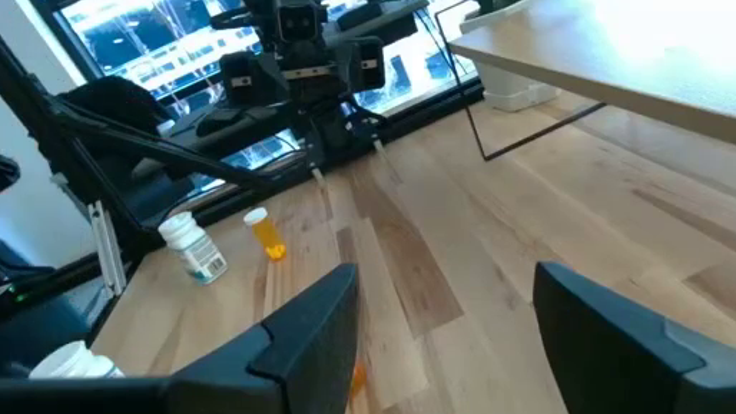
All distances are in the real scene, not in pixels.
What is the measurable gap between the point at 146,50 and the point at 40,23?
551 mm

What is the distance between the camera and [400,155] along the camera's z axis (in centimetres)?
68.0

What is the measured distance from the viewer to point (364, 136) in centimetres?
74.3

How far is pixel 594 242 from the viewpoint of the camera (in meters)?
0.347

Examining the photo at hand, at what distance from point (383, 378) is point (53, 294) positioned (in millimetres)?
691

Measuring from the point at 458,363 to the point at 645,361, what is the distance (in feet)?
0.855

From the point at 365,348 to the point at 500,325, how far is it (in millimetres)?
106

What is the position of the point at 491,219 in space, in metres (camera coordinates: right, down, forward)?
(0.119, 0.012, 0.436)

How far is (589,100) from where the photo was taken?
56.4 cm

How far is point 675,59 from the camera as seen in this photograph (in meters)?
0.219

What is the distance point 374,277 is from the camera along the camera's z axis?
0.438 m

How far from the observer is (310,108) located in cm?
72.0

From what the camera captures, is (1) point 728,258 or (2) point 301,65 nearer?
(1) point 728,258

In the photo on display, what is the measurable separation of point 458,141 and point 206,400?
0.621 m

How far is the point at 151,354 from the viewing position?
0.495 m

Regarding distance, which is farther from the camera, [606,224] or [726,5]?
[606,224]

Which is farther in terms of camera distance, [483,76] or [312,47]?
[483,76]

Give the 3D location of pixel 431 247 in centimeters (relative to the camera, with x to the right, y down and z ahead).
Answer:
(6.2, 3.8, 43.9)

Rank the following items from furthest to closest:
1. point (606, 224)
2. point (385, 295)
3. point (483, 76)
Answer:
1. point (483, 76)
2. point (385, 295)
3. point (606, 224)

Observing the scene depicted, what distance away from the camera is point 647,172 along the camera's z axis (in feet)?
1.288

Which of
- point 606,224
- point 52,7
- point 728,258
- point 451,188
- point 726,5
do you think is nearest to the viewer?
point 726,5

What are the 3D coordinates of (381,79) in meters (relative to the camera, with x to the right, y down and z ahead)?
(0.019, -0.162, 0.588)

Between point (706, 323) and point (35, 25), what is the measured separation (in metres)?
3.487
